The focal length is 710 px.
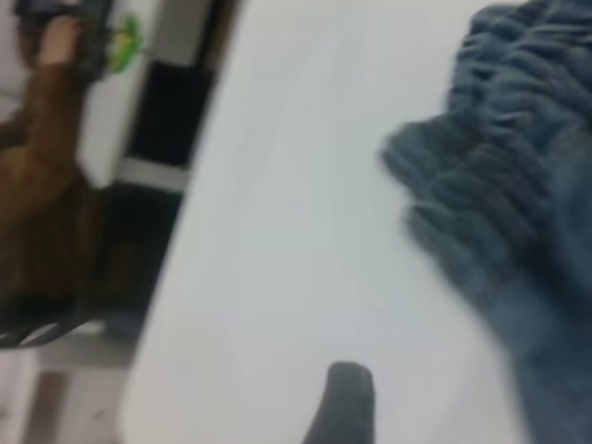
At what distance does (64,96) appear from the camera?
175.5 centimetres

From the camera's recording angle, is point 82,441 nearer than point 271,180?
No

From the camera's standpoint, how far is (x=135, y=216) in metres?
1.79

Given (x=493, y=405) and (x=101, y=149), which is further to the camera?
(x=101, y=149)

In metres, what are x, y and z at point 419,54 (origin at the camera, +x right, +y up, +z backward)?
(0.067, 0.090, -0.384)

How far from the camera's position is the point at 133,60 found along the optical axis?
1436 millimetres

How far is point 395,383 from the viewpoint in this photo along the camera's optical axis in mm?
348

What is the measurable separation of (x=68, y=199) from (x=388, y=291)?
155.2 cm

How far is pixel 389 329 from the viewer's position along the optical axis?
1.179 ft

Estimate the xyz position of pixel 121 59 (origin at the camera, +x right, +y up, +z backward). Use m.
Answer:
(-0.367, 0.343, -1.520)

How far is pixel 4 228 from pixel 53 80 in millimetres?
382

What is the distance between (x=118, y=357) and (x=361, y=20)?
2.56m

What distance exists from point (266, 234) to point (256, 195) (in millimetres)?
39

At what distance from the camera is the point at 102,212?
176.7 centimetres

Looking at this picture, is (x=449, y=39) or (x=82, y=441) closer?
(x=449, y=39)

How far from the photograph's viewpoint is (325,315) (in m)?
0.41

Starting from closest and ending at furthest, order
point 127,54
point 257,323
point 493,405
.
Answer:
point 493,405 < point 257,323 < point 127,54

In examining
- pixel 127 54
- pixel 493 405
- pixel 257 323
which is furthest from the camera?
pixel 127 54

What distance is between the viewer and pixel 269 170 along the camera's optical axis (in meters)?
0.52

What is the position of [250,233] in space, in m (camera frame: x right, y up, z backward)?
(-0.033, -0.008, -0.526)

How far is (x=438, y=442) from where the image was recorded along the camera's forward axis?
1.031ft

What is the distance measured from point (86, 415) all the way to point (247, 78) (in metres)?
2.48

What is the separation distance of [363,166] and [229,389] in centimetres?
20.1
